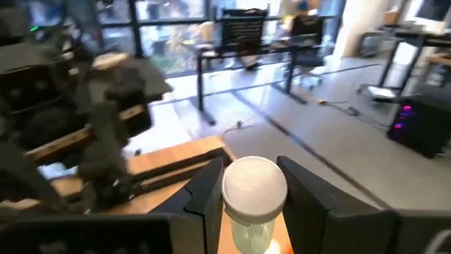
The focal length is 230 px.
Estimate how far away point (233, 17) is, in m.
2.104
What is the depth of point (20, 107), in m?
0.203
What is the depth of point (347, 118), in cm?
285.0
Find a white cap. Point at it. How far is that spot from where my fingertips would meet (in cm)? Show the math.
Where the fingertips would meet: pixel (252, 166), depth ≈ 10.9 cm
White cap: pixel (254, 182), depth ≈ 9.0 cm
Ahead = object depth − fingertip depth = 9.0 − 10.9 = -1.9 cm
Right of the fingertips ≈ -0.1 cm
Down from the fingertips ≈ 0.3 cm
Straight-line distance = √(ahead² + right² + down²) = √((-1.9)² + (-0.1)² + 0.3²) = 1.9 cm
